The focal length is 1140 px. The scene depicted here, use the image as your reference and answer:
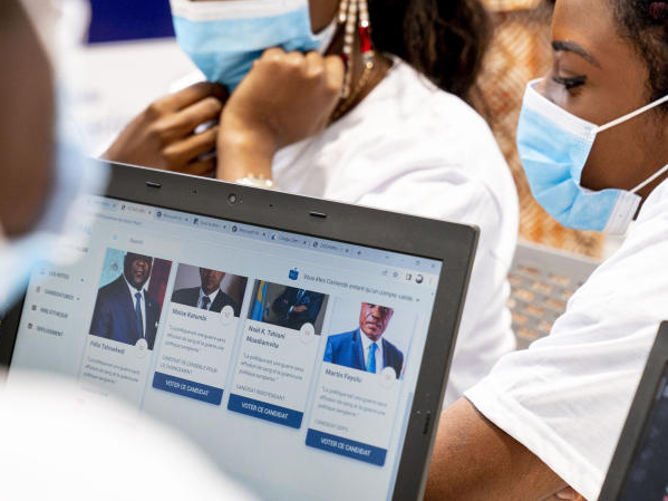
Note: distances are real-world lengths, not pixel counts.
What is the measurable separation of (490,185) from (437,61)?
29cm

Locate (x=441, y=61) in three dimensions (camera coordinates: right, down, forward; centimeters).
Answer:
(15, -27, 162)

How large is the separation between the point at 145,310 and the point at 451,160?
0.60 metres

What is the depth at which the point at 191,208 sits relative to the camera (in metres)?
0.91

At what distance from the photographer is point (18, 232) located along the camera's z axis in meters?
0.43

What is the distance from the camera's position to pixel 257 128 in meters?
1.48

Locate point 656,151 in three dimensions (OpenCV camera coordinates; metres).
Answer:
(0.34, -0.10, 1.21)

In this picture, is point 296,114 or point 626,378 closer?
point 626,378

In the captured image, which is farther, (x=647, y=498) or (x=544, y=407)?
(x=544, y=407)

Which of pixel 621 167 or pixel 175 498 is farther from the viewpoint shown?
pixel 621 167

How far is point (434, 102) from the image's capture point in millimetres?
1503

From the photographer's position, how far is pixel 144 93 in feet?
9.73

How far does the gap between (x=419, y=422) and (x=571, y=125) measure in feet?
1.78

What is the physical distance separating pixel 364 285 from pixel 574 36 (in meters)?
0.50

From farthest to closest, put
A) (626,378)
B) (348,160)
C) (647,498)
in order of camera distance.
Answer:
1. (348,160)
2. (626,378)
3. (647,498)

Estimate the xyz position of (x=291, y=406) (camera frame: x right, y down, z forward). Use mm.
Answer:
(-32, 117, 851)

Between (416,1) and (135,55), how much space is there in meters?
1.49

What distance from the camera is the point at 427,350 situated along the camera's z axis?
823 millimetres

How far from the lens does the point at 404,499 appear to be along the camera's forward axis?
81 cm

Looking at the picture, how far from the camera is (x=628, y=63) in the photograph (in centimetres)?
119

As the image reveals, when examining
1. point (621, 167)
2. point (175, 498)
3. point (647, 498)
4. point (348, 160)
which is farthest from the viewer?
point (348, 160)

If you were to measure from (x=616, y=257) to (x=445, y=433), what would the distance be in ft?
0.70

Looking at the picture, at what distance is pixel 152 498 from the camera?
35 centimetres
